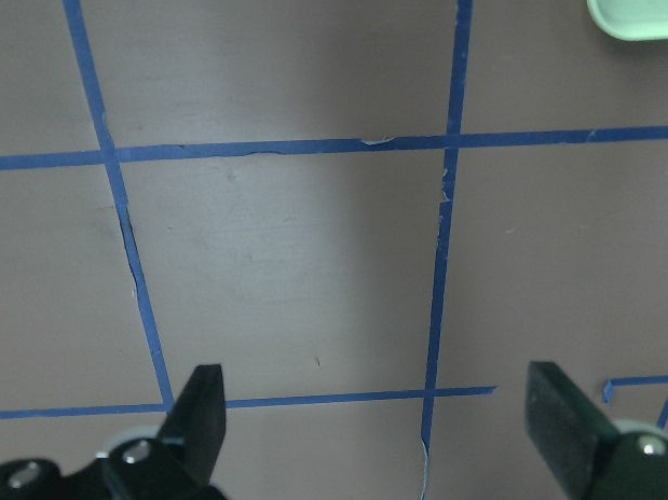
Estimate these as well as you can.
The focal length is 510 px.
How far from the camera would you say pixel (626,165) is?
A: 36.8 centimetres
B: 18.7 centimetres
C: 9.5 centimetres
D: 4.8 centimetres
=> A: 36.8 centimetres
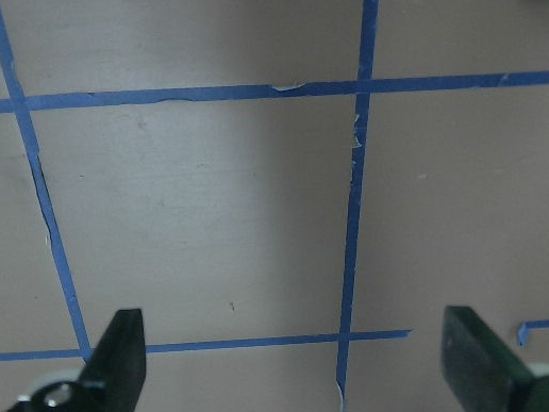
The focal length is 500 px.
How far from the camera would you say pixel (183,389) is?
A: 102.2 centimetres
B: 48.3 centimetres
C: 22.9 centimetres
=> B: 48.3 centimetres
